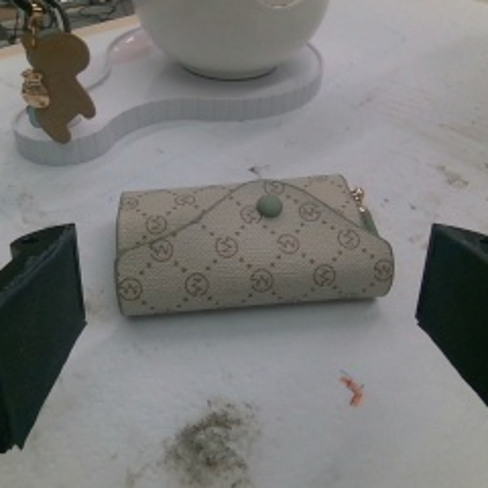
Can I get the width of the beige monogram fabric key pouch located at (249, 245)?
2.0 inches
how long is the thing, the beige monogram fabric key pouch located at (249, 245)
4.0 inches
